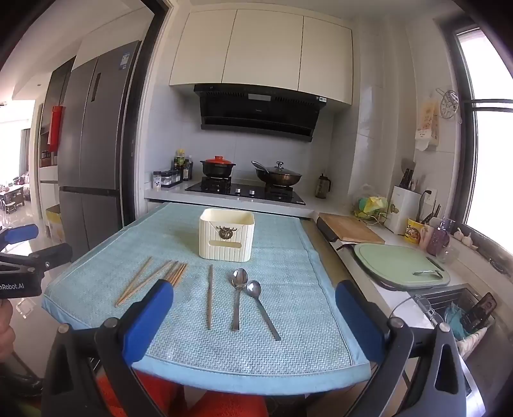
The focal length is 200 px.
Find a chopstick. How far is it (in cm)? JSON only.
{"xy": [139, 272], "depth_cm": 46.2}
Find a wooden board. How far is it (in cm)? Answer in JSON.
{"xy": [349, 229], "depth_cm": 77.0}
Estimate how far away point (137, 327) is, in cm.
6.9
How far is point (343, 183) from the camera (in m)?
1.202
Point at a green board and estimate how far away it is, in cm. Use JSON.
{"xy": [392, 265], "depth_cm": 49.4}
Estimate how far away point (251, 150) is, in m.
1.536
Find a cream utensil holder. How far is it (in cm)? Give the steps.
Location: (225, 230)
Endpoints: (199, 232), (252, 237)
Span in pixels = sqrt((252 - 199)**2 + (237 - 232)**2) = 53 px
Real span ~ 15.8 cm
Distance from the camera = focal length * real span / span in pixels = 200 * 15.8 / 53 = 59.6 cm
